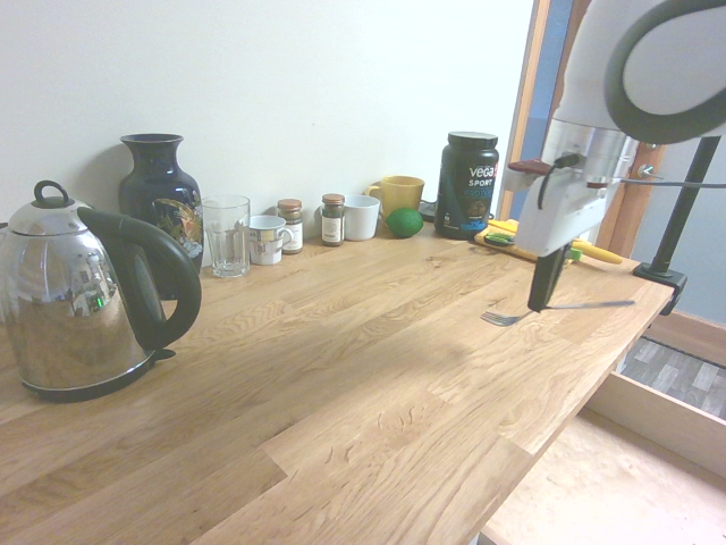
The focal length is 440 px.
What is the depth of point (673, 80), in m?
0.310
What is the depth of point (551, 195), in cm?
43.0
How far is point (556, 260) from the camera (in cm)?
51.8
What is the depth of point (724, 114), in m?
0.308
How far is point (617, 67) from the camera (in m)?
0.342
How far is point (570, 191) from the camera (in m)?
0.433
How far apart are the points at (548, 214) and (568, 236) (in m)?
0.075
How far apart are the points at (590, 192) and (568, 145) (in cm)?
7.3
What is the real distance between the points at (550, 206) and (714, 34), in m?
0.173
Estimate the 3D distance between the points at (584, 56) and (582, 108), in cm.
4.8
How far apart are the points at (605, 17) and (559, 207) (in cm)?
17.7
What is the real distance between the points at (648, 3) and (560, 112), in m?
0.110
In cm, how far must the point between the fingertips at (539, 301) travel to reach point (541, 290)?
2.3
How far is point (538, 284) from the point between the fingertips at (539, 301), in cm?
2.9
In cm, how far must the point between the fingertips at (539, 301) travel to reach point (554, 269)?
5.7
